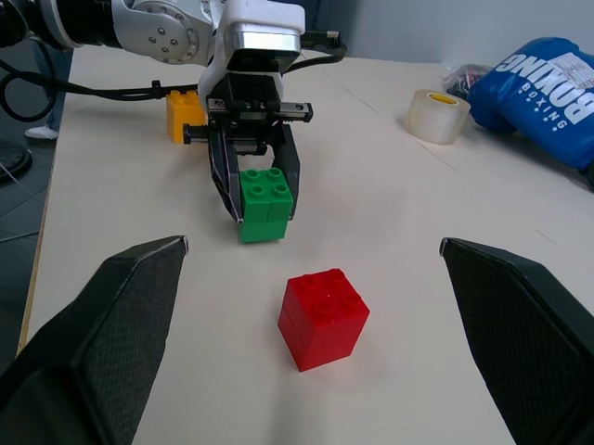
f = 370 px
1. please estimate depth for point (270,273)
(in cm) A rough figure will do. Number only.
23
2. nearer the camera? point (233,366) or point (68,90)
point (233,366)
3. Checking: how far is point (316,390) from my camera right now? (in cm) A rough figure will do. Number only.
18
